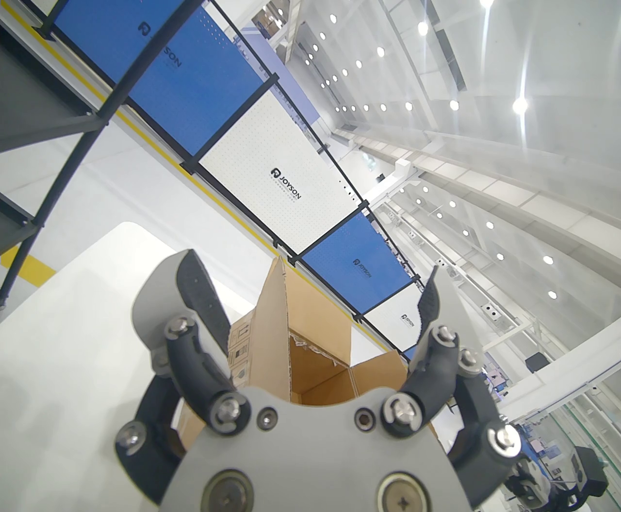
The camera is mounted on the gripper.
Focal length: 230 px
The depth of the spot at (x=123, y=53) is 1.65 m.
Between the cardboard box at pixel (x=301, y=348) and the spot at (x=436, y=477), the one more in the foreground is the spot at (x=436, y=477).
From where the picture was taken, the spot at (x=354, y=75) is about 7.04 m away.
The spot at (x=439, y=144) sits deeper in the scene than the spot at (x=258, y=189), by 4.02 m.
